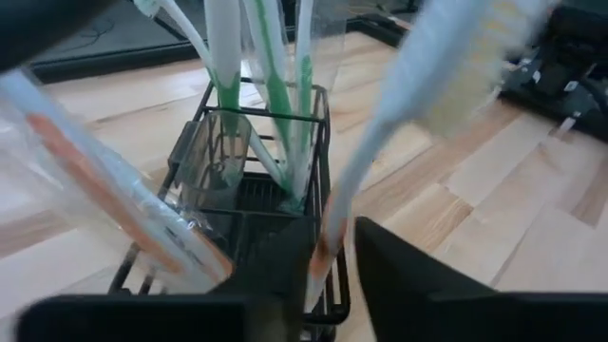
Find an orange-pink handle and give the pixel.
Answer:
(329, 233)

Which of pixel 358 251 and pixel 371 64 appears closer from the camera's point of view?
pixel 358 251

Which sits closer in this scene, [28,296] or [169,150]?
[28,296]

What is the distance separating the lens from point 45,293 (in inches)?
7.01

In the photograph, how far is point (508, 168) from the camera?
333 mm

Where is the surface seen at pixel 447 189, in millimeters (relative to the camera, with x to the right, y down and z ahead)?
(135, 15, 292)

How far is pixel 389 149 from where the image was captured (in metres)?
0.326

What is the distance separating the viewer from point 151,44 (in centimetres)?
39.1

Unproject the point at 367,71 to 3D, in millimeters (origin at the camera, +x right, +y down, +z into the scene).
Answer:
(91, -151, 455)

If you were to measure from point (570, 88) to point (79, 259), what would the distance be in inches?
24.42

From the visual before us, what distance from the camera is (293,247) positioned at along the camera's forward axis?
7.9 cm

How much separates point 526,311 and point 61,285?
0.232 m

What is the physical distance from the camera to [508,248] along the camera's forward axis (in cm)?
25.2

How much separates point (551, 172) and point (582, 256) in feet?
0.375

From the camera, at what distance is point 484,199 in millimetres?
290

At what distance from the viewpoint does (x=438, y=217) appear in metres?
0.265

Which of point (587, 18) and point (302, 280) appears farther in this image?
point (587, 18)

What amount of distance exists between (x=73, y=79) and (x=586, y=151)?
614 mm
